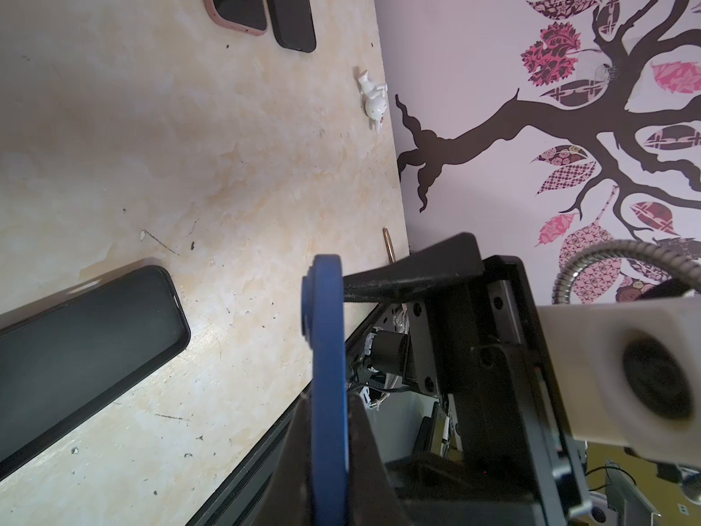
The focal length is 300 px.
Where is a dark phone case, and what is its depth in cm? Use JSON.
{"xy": [68, 358], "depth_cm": 19.6}
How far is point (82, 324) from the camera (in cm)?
20.2
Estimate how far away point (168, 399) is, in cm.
24.9
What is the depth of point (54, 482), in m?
0.192
